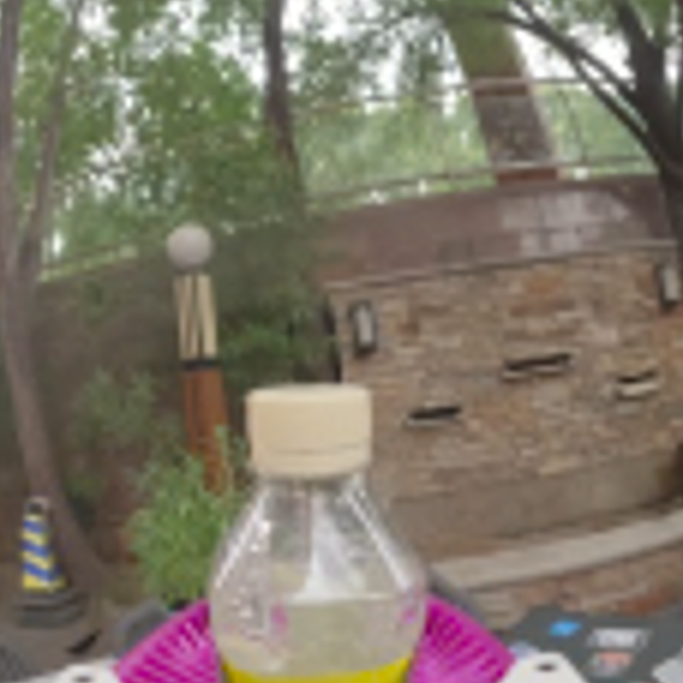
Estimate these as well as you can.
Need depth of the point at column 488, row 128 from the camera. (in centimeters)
Around 311.5 centimeters.

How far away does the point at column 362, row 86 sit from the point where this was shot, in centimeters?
Around 313.0 centimeters.

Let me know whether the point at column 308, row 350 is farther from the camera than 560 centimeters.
Nope.

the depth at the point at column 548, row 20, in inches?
Around 116.9 inches.

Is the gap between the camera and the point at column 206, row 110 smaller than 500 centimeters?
Yep.

